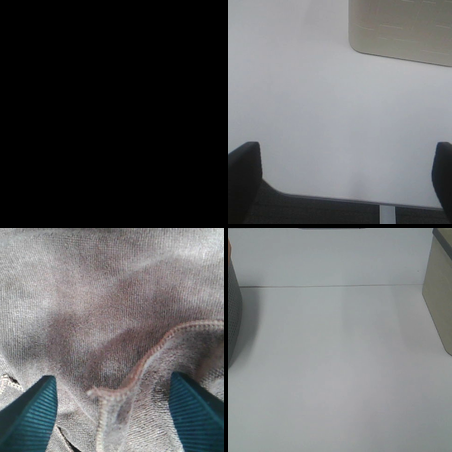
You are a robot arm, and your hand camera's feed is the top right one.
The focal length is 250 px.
(1) The beige basket near (422, 23) is the target. How far do I shift sideways and vertically to align? Use centimetres. Format: JSON Count right and down as positive.
Solution: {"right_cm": 11.4, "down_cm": -3.8}
(2) Distance from the jaw tips to the beige basket near (422, 23) along the approach axis? Use centimetres. Format: JSON
Solution: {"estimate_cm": 27.3}
